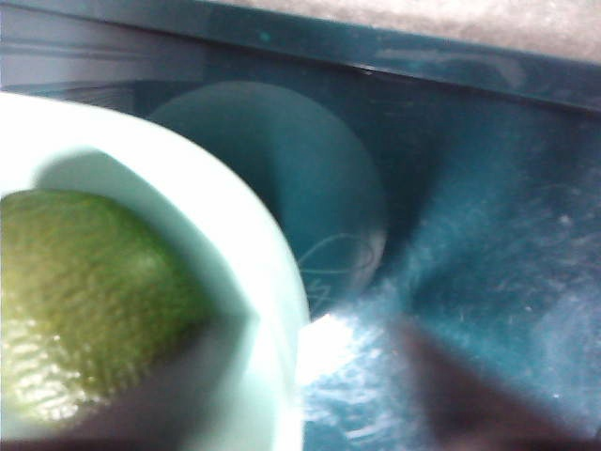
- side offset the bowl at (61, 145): left by 2.6 inches
